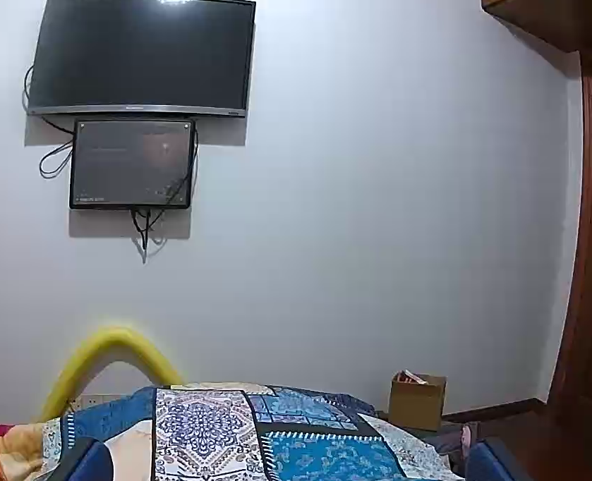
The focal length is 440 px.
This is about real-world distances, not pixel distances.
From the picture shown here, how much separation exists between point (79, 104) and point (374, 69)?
3.499 ft

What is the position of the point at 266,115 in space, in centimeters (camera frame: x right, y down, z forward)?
(-10.1, -44.3, 148.1)

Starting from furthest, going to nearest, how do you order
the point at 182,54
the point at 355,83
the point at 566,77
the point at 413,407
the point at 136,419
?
the point at 566,77
the point at 355,83
the point at 413,407
the point at 182,54
the point at 136,419

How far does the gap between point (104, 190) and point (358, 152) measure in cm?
90.3

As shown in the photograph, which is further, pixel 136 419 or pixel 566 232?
pixel 566 232

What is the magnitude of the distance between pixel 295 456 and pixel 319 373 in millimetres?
1050

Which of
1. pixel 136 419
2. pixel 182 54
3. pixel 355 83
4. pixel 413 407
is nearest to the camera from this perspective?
pixel 136 419

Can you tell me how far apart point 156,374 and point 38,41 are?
122.8 cm

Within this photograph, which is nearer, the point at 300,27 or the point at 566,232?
the point at 300,27

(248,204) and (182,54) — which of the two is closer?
(182,54)

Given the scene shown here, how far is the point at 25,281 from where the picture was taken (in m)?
1.26

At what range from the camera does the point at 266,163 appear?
1.50 metres

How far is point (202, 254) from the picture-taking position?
1.45 m

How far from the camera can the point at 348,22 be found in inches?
60.66

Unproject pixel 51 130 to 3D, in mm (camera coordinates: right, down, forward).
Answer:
(-802, -400, 1260)

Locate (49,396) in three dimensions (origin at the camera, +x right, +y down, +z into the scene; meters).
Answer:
(-0.895, 0.524, 1.305)

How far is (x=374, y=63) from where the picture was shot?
1586mm

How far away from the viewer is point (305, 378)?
1614 mm

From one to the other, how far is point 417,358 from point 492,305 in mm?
465

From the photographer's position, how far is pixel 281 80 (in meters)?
1.49

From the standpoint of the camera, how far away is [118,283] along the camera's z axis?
1373 millimetres

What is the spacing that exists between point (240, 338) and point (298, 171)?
633mm

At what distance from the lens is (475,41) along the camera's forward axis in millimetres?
1728
